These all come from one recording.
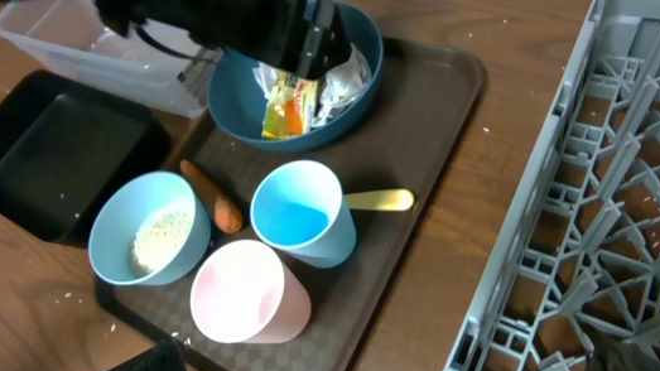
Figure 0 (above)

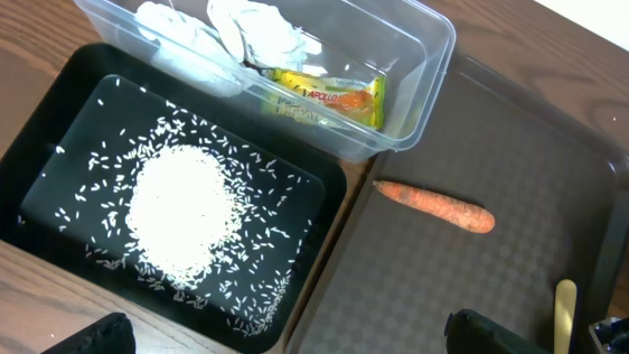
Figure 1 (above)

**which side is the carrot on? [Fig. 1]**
Right

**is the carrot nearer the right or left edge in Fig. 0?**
Left

